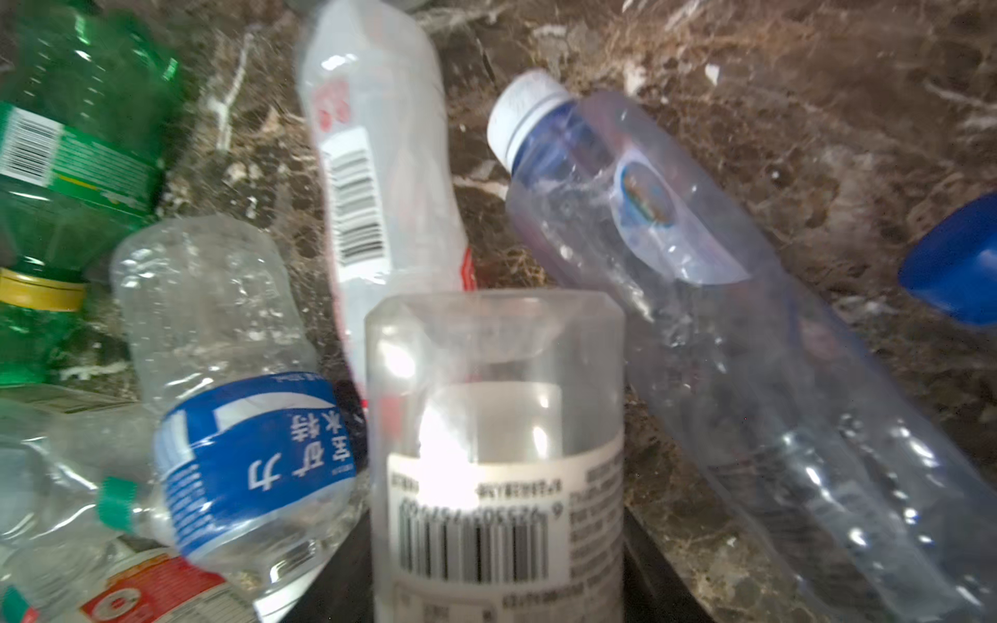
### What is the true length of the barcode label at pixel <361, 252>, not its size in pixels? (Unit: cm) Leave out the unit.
4.6

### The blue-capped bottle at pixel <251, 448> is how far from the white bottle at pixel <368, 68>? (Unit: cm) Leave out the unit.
12.7

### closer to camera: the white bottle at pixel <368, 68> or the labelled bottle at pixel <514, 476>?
labelled bottle

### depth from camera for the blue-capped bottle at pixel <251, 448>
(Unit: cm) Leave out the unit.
12.2

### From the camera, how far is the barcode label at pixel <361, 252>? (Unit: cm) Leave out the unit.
11.3

